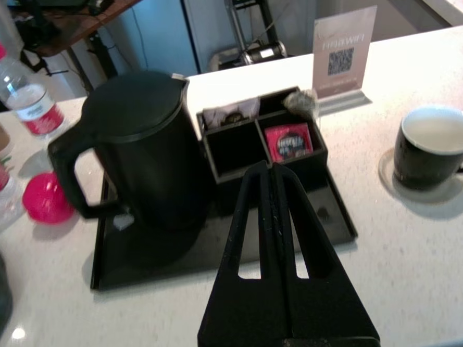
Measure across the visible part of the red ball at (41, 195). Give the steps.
Physical span ≈ 7.9 cm
Edges: (31, 177), (58, 224)
Apparent span = √((58 - 31)² + (224 - 177)²) = 54 px
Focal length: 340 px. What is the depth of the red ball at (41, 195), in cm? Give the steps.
Depth = focal length × physical span / apparent span = 340 × 7.9 / 54 = 49.7 cm
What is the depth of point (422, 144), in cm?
43.0
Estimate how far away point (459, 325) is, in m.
0.379
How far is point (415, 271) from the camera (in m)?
0.419
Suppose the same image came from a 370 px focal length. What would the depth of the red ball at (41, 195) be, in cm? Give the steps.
Depth = focal length × physical span / apparent span = 370 × 7.9 / 54 = 54.1 cm
